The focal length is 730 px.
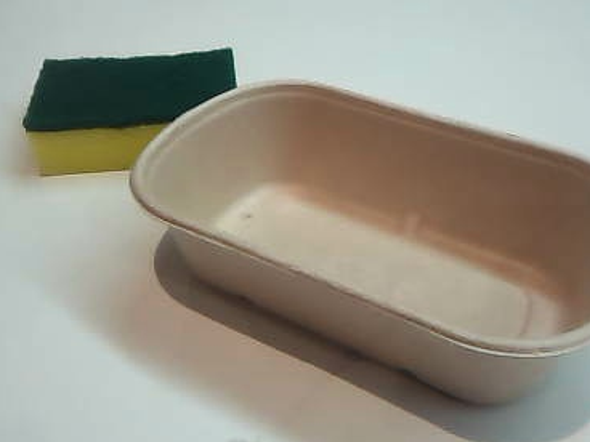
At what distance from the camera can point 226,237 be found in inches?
9.84

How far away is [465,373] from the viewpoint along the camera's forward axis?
22.8cm

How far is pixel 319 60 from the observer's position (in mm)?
449

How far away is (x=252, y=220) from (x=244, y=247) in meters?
0.079

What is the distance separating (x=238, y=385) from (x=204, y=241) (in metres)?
0.051

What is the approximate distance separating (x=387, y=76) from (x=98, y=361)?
24.6 centimetres

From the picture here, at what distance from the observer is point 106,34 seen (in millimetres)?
488

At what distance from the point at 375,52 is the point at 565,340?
287 mm

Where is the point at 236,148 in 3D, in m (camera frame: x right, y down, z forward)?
(-0.026, -0.032, 0.317)

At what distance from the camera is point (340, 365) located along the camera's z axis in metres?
0.261

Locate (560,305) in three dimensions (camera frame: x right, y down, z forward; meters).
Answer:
(0.099, 0.031, 0.272)

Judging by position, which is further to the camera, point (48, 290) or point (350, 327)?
point (48, 290)

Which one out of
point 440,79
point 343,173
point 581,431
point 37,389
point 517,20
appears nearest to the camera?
point 581,431

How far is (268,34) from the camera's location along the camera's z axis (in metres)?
0.480

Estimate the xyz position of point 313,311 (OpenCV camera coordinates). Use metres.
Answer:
(0.006, 0.031, 0.252)

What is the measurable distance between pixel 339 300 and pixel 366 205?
0.317ft

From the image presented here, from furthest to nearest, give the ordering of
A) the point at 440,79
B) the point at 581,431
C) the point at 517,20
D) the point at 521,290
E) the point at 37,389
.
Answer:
the point at 517,20 → the point at 440,79 → the point at 521,290 → the point at 37,389 → the point at 581,431

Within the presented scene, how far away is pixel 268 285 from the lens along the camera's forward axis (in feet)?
0.838

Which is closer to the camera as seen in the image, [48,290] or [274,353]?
[274,353]

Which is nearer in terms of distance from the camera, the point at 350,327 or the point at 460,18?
the point at 350,327

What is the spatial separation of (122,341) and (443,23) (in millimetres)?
318

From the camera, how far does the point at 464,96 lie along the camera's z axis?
406 mm

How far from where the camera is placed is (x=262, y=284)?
0.259 meters
